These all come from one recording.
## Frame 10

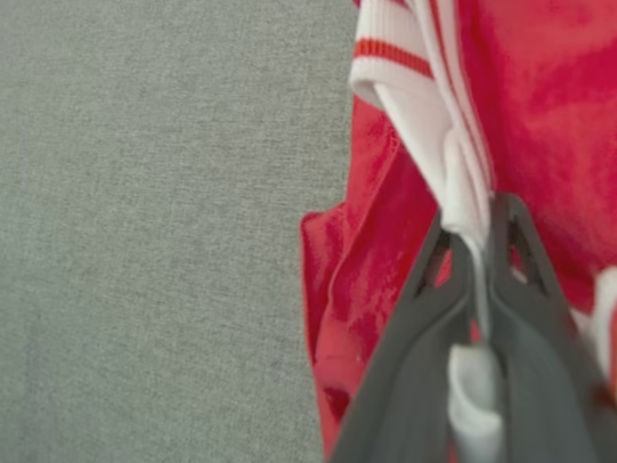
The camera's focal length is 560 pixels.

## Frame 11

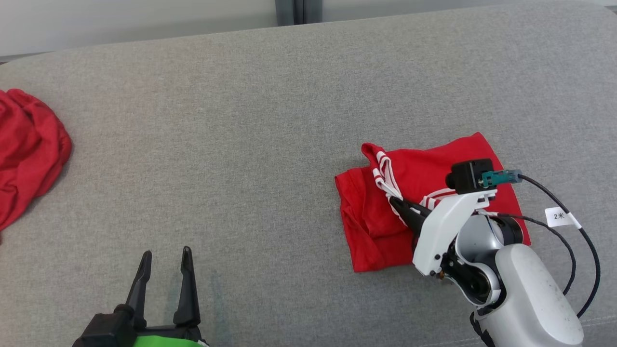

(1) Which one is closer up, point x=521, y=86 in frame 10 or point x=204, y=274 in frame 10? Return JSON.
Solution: {"answer": "point x=521, y=86 in frame 10"}
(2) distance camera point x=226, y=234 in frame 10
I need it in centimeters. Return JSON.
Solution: {"answer_cm": 20.9}
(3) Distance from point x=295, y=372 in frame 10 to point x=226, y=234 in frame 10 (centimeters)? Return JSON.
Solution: {"answer_cm": 5.5}
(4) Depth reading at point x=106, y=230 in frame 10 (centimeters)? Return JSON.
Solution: {"answer_cm": 25.2}
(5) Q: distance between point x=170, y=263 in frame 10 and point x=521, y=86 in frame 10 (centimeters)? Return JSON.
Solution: {"answer_cm": 14.8}
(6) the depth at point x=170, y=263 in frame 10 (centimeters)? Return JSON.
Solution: {"answer_cm": 22.5}
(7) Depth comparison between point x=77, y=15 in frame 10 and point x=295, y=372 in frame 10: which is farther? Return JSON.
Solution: {"answer": "point x=77, y=15 in frame 10"}
